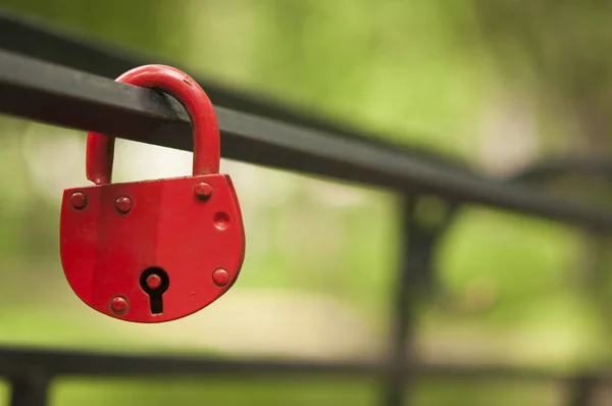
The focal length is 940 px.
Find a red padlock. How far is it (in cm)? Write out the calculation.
Position in the image: (154, 222)
Endpoints: (130, 320), (189, 78)
Apparent size = sqrt((189 - 130)^2 + (320 - 78)^2) = 249 px
Actual size: about 8.6 cm
Depth = focal length * actual size / apparent size = 940 * 8.6 / 249 = 32.5 cm
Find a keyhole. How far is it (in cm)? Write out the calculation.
Position in the image: (155, 287)
Endpoints: (153, 267), (157, 313)
Apparent size = sqrt((157 - 153)^2 + (313 - 267)^2) = 46 px
Actual size: about 1.6 cm
Depth = focal length * actual size / apparent size = 940 * 1.6 / 46 = 32.7 cm
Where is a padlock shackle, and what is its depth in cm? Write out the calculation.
Position in the image: (190, 104)
Endpoints: (86, 154), (211, 103)
Apparent size = sqrt((211 - 86)^2 + (154 - 103)^2) = 135 px
Actual size: about 4.8 cm
Depth = focal length * actual size / apparent size = 940 * 4.8 / 135 = 33.4 cm
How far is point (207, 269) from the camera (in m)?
0.323
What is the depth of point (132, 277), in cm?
32.5
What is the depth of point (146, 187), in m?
0.325
